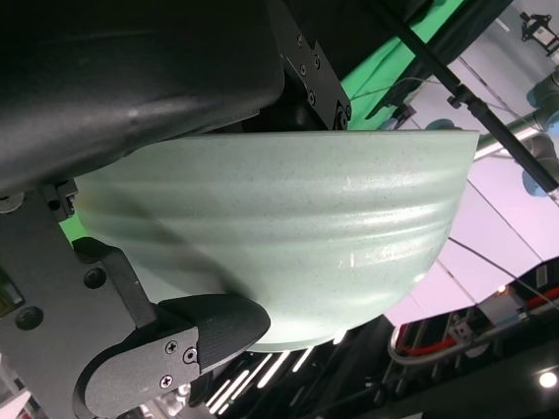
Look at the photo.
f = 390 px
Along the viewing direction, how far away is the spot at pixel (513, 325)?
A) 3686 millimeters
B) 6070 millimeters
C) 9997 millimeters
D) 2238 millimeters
A)
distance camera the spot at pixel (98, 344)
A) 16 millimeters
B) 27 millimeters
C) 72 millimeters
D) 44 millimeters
C)
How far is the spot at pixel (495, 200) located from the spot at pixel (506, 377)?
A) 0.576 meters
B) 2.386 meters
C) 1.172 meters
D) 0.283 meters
B)
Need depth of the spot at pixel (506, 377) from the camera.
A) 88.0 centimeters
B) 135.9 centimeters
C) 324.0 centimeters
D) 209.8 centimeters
C)
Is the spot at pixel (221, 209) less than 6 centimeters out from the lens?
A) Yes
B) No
B)
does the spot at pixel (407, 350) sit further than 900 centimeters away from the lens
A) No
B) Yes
A)
